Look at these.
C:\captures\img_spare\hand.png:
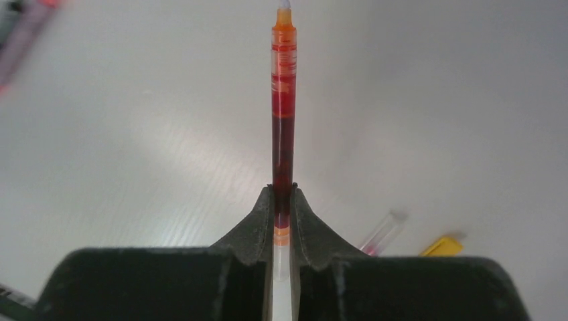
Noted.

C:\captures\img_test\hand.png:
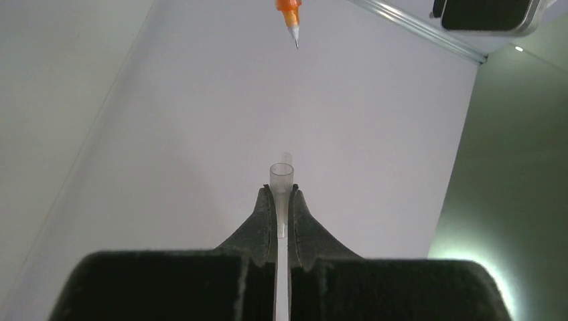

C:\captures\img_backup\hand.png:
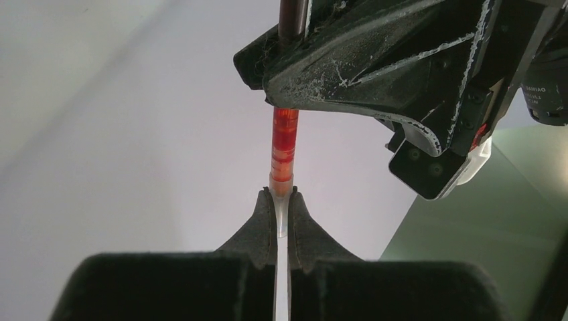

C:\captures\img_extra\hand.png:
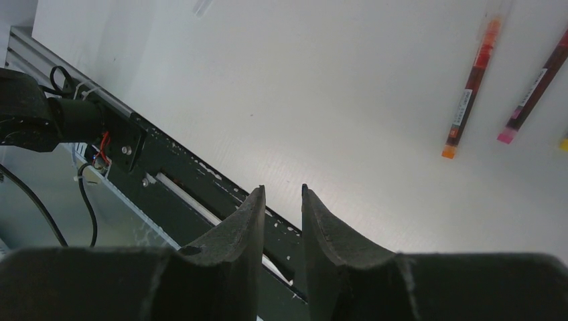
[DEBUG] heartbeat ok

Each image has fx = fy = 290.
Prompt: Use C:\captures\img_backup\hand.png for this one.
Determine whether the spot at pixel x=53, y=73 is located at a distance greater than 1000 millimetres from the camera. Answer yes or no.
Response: no

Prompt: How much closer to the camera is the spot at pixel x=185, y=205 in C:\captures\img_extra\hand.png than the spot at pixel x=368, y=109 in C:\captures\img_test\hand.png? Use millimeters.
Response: 449

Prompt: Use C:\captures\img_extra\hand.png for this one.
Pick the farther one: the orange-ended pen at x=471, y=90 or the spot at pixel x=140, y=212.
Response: spot at pixel x=140, y=212

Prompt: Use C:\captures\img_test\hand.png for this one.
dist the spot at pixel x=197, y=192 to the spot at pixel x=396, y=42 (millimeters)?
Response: 720

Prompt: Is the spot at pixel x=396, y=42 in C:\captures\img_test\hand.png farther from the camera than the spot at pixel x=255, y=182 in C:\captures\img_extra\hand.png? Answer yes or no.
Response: yes

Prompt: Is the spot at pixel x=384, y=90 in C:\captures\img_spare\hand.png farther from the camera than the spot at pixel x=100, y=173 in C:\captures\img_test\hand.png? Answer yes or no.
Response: no

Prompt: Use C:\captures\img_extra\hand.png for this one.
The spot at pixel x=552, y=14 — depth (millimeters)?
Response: 213

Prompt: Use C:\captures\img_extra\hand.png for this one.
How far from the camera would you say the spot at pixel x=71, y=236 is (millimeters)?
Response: 505

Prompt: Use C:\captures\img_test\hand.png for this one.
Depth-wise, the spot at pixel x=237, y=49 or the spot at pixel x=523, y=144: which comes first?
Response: spot at pixel x=237, y=49

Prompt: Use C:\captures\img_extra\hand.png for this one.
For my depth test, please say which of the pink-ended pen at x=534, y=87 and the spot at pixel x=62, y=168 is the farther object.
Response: spot at pixel x=62, y=168

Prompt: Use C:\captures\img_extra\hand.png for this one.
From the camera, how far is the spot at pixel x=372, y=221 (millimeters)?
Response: 280

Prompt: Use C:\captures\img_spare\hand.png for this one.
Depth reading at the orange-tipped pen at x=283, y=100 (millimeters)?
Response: 114

